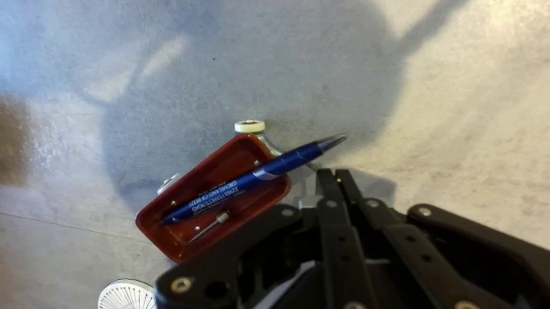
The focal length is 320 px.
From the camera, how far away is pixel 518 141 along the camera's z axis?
0.609 feet

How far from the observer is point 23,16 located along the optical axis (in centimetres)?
25.5

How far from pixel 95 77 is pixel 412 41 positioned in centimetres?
23.7

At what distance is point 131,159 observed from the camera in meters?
0.272

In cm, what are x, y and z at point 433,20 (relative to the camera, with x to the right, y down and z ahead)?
(8.8, -7.7, 17.8)

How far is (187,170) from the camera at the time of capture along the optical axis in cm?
26.0

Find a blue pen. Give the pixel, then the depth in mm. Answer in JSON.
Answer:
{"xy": [210, 201], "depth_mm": 217}

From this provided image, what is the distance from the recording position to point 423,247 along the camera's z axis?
0.307 feet

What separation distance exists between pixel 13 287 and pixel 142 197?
26.5 centimetres

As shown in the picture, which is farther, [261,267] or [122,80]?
[122,80]

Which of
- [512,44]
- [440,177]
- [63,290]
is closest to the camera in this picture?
[512,44]

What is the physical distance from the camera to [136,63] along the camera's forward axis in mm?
240

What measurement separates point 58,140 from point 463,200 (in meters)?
0.336

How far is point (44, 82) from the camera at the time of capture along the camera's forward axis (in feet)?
0.891

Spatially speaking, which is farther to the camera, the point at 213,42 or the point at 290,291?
the point at 213,42

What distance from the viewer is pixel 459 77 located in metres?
0.184

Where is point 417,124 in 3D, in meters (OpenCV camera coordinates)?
(0.089, -0.020, 0.198)

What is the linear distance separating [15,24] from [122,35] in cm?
10.4
